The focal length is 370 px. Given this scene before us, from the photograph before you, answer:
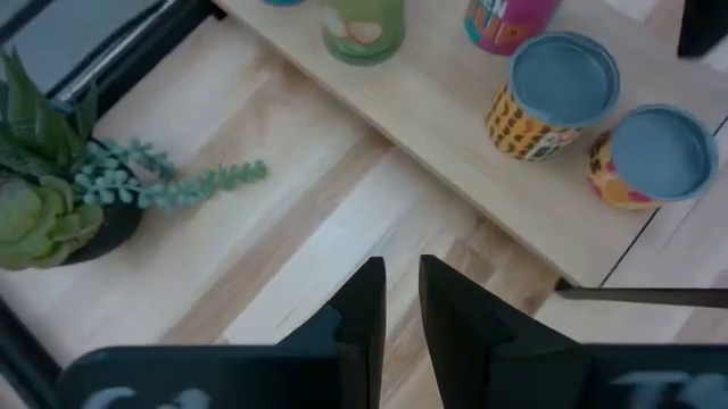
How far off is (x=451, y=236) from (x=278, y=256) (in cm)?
14.4

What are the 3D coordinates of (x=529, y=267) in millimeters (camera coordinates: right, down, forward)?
(129, 47, 293)

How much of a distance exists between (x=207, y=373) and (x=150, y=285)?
0.32 metres

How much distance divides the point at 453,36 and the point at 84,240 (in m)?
0.31

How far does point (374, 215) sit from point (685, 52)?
0.23 metres

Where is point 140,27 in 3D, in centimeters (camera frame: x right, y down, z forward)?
(-21.2, -16.8, 34.0)

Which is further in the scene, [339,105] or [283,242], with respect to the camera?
[339,105]

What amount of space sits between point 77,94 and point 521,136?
375 mm

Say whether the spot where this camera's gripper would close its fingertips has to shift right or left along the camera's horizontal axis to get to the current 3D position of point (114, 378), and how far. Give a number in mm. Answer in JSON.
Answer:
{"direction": "left", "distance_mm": 35}

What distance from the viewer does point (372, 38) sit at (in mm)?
259

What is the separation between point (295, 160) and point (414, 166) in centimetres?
10.4

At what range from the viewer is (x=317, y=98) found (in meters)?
0.34

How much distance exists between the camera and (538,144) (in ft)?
0.79

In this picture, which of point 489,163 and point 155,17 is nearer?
point 489,163

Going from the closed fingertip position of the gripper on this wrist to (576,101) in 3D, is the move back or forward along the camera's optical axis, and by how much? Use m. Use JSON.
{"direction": "forward", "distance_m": 0.108}

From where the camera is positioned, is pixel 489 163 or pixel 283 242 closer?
pixel 489 163

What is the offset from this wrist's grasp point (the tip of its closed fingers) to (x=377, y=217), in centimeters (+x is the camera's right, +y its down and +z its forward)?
(-0.2, -1.1, 19.9)

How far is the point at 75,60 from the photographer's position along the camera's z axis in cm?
33.9

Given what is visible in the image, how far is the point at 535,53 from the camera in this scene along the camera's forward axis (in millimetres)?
222

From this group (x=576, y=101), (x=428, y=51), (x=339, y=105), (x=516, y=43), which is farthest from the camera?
(x=339, y=105)

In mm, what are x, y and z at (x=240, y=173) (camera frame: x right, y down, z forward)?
(-110, -30, 319)

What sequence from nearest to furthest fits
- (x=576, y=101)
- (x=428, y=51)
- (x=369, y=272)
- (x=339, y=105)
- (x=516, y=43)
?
(x=369, y=272) < (x=576, y=101) < (x=516, y=43) < (x=428, y=51) < (x=339, y=105)

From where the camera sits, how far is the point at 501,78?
0.922 feet

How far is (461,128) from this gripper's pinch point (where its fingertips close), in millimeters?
192

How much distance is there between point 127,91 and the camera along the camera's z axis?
0.34m

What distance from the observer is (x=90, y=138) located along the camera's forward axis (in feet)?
0.88

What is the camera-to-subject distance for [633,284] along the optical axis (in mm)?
286
